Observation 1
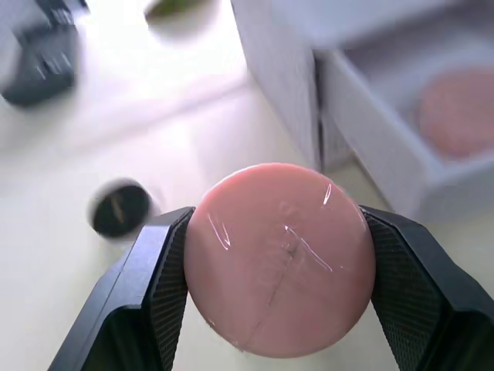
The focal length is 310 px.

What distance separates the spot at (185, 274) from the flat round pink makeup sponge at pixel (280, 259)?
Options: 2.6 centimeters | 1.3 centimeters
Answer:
2.6 centimeters
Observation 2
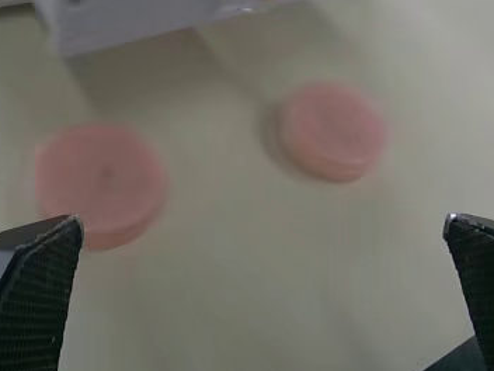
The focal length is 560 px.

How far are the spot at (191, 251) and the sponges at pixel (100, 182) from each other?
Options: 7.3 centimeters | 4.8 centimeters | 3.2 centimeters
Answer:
4.8 centimeters
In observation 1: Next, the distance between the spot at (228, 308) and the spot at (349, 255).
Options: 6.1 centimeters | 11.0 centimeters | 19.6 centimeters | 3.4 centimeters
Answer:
3.4 centimeters
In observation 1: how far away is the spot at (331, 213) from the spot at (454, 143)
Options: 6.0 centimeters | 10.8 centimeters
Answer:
10.8 centimeters
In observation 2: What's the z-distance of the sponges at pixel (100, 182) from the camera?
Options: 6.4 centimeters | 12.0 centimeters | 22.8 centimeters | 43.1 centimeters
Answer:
22.8 centimeters
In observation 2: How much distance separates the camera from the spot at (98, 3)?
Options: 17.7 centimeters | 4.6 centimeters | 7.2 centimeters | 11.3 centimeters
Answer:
17.7 centimeters
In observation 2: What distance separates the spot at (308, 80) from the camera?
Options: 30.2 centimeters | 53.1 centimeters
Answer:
30.2 centimeters
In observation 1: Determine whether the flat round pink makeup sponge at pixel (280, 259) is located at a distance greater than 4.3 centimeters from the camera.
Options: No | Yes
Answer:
Yes
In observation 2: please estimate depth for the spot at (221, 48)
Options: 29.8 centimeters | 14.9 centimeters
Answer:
29.8 centimeters
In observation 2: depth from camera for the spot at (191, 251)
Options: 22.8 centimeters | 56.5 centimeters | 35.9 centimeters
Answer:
22.8 centimeters
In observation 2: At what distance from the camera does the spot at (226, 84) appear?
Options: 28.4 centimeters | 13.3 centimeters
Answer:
28.4 centimeters
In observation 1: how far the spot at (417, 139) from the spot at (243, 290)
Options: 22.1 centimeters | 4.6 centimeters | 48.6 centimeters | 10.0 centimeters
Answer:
10.0 centimeters
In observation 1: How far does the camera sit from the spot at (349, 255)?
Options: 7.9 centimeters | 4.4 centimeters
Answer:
7.9 centimeters
